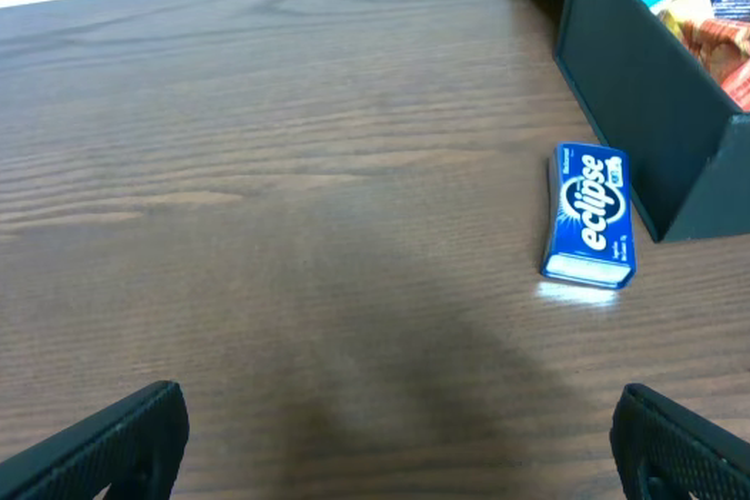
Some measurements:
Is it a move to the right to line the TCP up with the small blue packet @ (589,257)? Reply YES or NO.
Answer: YES.
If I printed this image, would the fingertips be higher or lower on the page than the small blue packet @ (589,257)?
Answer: Lower.
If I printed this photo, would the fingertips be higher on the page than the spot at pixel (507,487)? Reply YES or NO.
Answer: YES.
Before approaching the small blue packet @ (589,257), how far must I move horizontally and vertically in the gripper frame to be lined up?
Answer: Right by 88 millimeters, then down by 25 millimeters.
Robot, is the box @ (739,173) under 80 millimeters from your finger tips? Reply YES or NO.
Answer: NO.
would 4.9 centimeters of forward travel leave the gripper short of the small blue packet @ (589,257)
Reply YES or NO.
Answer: YES.
